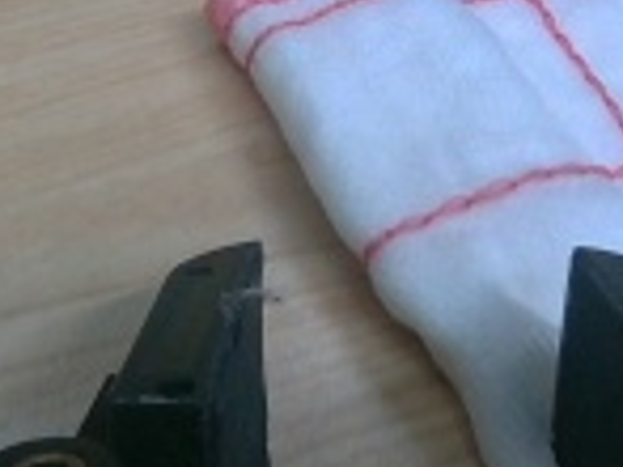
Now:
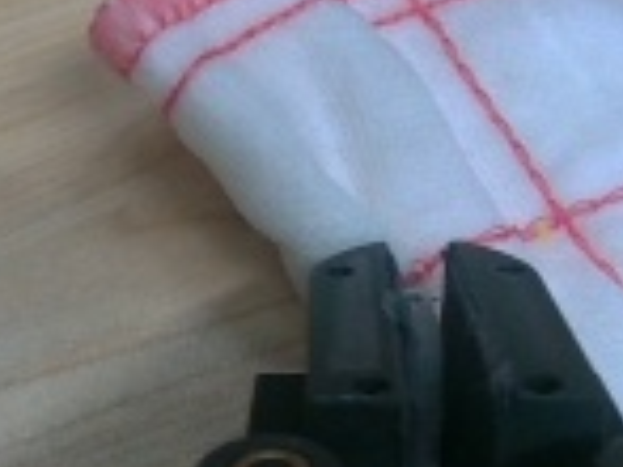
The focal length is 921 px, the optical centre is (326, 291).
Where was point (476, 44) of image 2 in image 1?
[573, 18]
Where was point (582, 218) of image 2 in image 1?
out of view
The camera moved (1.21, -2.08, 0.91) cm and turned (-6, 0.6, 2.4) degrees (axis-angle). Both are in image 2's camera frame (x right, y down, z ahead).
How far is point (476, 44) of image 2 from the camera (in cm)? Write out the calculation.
In image 1: (573, 18)
Lens distortion: small
With the camera's turn undone = (573, 18) rotated by (6, -0.6, -2.4) degrees = (558, -100)
Disparity in y = -100 − 44 = -144 px
Pixels from centre = -100 − 291 = -391 px
Depth = (focal length × move down − pixels from centre × move ahead) ÷ disparity = (921 × (-2.08) − (-391) × 0.91) ÷ (-144) = (-1915.68 − (-355.81)) ÷ (-144) = -1559.87 ÷ (-144) = 10.8 cm
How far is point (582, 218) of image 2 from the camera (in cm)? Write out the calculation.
In image 1: out of view, so can't triangulate
Estimated depth ≈ 10.3 cm
